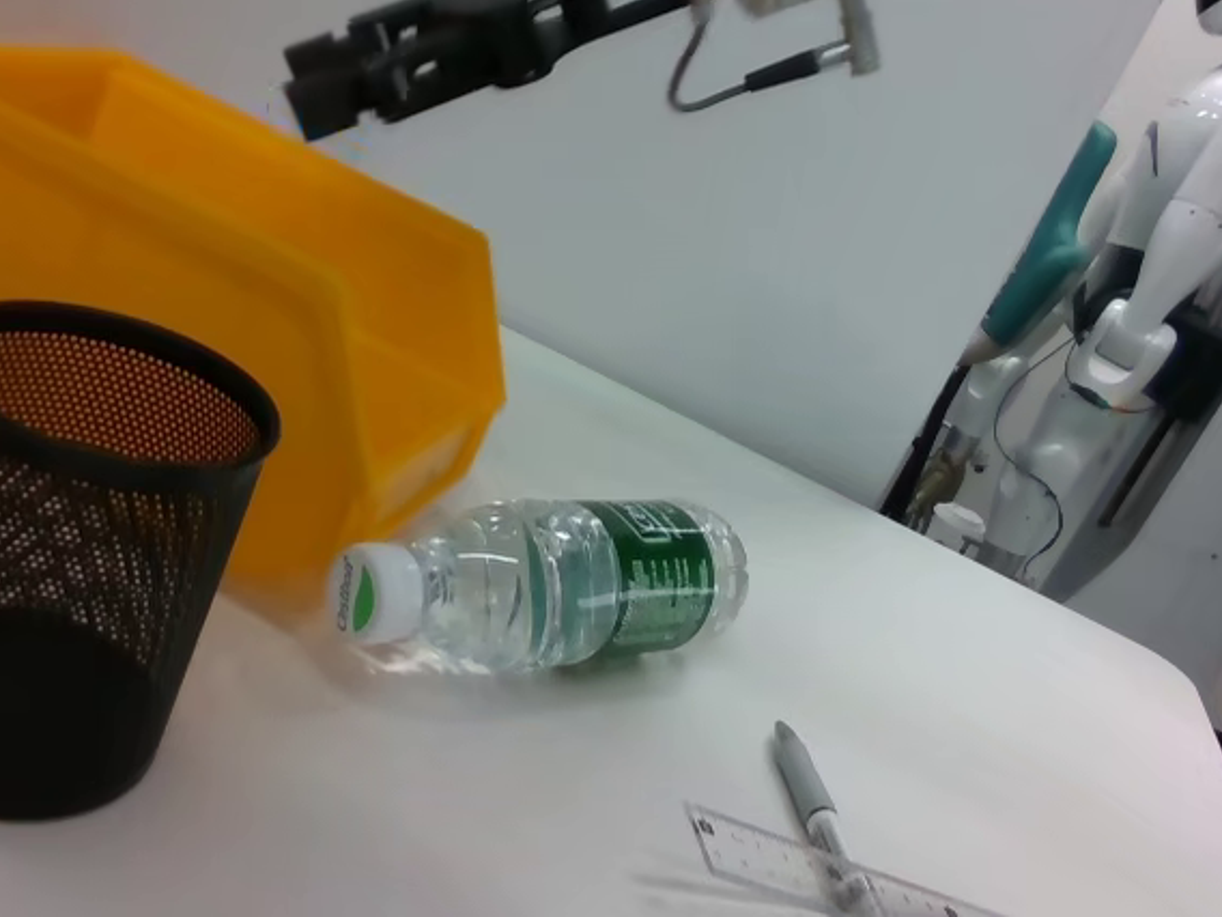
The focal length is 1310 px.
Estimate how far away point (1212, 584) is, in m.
1.928
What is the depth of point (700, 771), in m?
0.461
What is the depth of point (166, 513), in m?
0.300
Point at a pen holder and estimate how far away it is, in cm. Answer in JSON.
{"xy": [52, 554], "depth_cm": 29.7}
